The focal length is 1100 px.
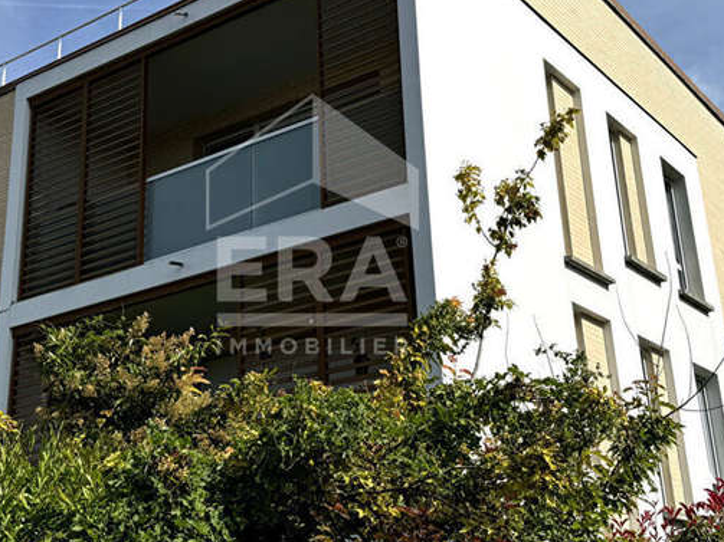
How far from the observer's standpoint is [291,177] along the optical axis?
1144 centimetres

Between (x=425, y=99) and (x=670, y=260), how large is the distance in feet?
20.2

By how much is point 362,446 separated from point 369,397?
1358 millimetres

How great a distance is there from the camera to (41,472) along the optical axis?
6.82 metres

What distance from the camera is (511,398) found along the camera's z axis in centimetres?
715

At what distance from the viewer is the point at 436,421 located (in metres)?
7.01

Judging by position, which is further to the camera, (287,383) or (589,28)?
(589,28)

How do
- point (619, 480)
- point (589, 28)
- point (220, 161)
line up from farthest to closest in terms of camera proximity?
point (589, 28), point (220, 161), point (619, 480)

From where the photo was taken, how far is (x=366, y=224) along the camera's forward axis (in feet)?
34.4

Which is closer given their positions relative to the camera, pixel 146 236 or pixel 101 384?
pixel 101 384

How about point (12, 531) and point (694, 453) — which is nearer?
point (12, 531)

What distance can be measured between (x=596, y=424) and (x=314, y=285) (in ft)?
13.2

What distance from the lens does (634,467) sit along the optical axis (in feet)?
24.3

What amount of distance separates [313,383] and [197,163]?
549 centimetres

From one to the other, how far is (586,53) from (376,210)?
6276 mm

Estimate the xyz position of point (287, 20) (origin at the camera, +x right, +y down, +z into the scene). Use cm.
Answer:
(-90, -301, 1304)

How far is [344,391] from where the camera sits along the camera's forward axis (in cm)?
685

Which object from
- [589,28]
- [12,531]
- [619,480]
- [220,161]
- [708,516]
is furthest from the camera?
[589,28]

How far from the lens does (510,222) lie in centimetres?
1023

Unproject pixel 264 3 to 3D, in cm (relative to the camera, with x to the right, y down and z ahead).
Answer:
(-114, -311, 1258)

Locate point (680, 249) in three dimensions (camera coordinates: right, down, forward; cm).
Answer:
(466, -33, 1634)

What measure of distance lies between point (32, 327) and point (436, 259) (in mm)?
5892

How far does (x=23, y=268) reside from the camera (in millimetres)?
13883
